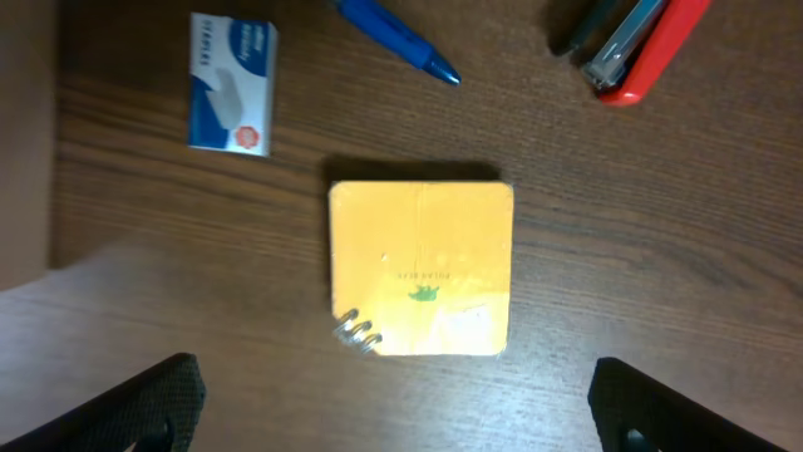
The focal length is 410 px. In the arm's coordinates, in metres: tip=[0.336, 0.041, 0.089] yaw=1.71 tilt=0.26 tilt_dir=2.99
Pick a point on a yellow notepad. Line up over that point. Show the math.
Yellow notepad: at (422, 232)
Where the gripper would land: (383, 268)
Error right in the image ≈ 0.017 m
Error up in the image ≈ 0.016 m
Image right, in the arm's axes = (cos(yaw), sin(yaw)) = (cos(1.71), sin(1.71)) = (-0.139, 0.990)
Image up, in the arm's axes = (-sin(yaw), cos(yaw)) = (-0.990, -0.139)
Move = error right × image right + error up × image up = 0.017 × (-0.139, 0.990) + 0.016 × (-0.990, -0.139) = (-0.018, 0.015) m
Target = tip + move = (0.336, 0.041) + (-0.018, 0.015) = (0.318, 0.056) m
Distance to move = √((-0.018)² + 0.015²) = 0.023 m
Lined up to begin with (within 0.02 m)? 0.023 ≥ 0.02, so no
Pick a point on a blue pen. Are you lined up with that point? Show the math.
Blue pen: at (392, 29)
Where the gripper would land: (383, 268)
Error right in the image ≈ 0.004 m
Error up in the image ≈ 0.100 m
Image right, in the arm's axes = (cos(yaw), sin(yaw)) = (cos(1.71), sin(1.71)) = (-0.139, 0.990)
Image up, in the arm's axes = (-sin(yaw), cos(yaw)) = (-0.990, -0.139)
Move = error right × image right + error up × image up = 0.004 × (-0.139, 0.990) + 0.100 × (-0.990, -0.139) = (-0.100, -0.010) m
Target = tip + move = (0.336, 0.041) + (-0.100, -0.010) = (0.236, 0.031) m
Distance to move = √((-0.100)² + (-0.010)²) = 0.100 m
Lined up (within 0.02 m)? 0.100 ≥ 0.02, so no
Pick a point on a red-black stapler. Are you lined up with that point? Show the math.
Red-black stapler: at (622, 70)
Where the gripper would land: (383, 268)
Error right in the image ≈ 0.101 m
Error up in the image ≈ 0.086 m
Image right, in the arm's axes = (cos(yaw), sin(yaw)) = (cos(1.71), sin(1.71)) = (-0.139, 0.990)
Image up, in the arm's axes = (-sin(yaw), cos(yaw)) = (-0.990, -0.139)
Move = error right × image right + error up × image up = 0.101 × (-0.139, 0.990) + 0.086 × (-0.990, -0.139) = (-0.099, 0.088) m
Target = tip + move = (0.336, 0.041) + (-0.099, 0.088) = (0.237, 0.129) m
Distance to move = √((-0.099)² + 0.088²) = 0.132 m
Lined up (within 0.02 m)? 0.132 ≥ 0.02, so no
